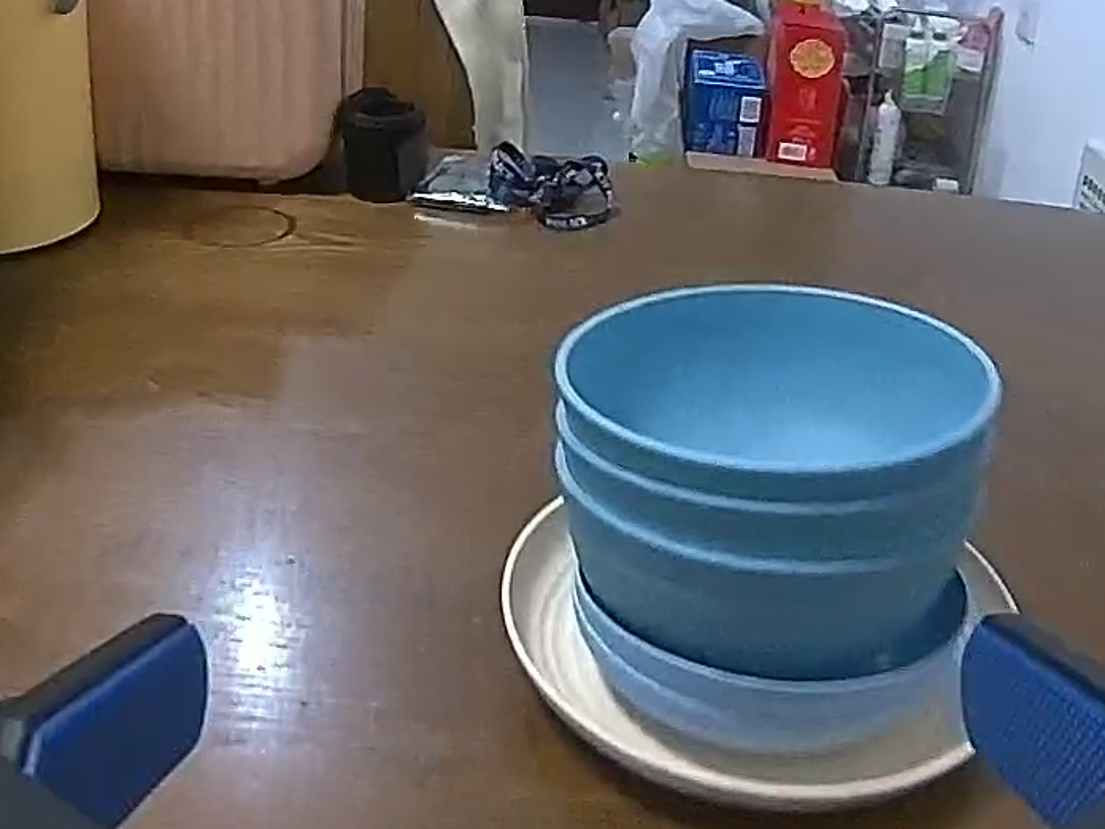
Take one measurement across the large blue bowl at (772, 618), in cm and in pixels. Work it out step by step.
Actual size ≈ 12.0 cm
Opposite edges: (573, 545), (924, 618)
Apparent size = √((924 - 573)² + (618 - 545)²) = 359 px
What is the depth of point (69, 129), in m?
0.742
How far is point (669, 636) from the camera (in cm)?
37.7
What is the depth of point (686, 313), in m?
0.462
